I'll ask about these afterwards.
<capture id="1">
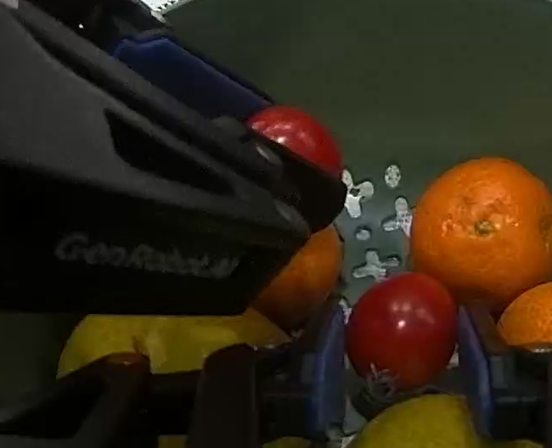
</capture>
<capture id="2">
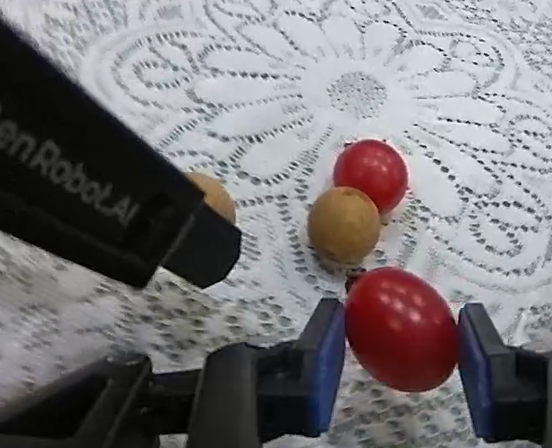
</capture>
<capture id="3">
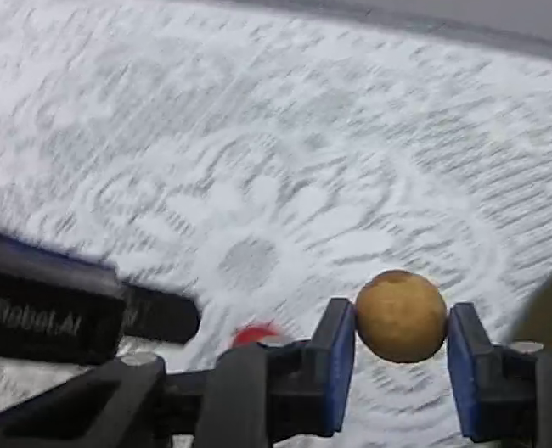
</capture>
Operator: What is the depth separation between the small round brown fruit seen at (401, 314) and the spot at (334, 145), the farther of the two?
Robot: ~25.6 cm
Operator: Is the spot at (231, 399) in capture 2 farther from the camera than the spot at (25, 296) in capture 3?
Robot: Nope
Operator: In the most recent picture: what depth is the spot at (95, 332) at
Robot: ~14.5 cm
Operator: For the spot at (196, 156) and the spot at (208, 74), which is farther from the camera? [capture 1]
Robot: The spot at (208, 74)
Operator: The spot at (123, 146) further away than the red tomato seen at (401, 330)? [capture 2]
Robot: Nope
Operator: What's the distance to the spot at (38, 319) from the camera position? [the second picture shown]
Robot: ~19.7 cm
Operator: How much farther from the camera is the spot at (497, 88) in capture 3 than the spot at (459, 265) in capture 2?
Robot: 21.3 cm
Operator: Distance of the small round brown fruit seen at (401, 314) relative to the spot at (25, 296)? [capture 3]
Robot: ~8.3 cm
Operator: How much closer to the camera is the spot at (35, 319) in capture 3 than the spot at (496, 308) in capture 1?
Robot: 4.8 cm
